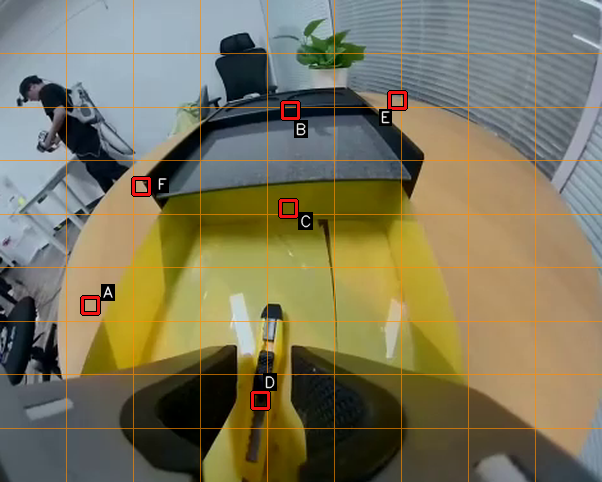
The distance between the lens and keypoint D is 9.2 cm.
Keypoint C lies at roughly 15.9 cm from the camera.
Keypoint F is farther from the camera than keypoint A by 15.1 cm.
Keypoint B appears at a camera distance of 20.2 cm.
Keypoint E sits 51.7 cm from the camera.
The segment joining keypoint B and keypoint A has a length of 31.9 cm.
